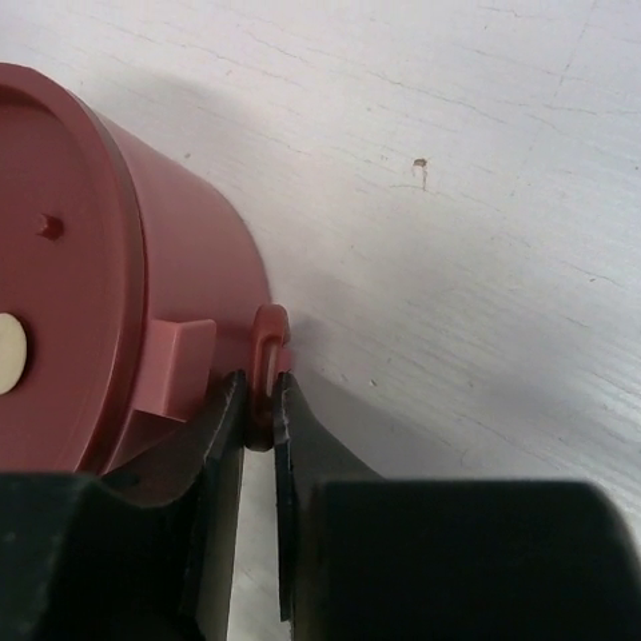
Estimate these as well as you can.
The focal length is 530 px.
Hey, is the lid within 3 cm of your fingertips right now?
A) No
B) Yes
A
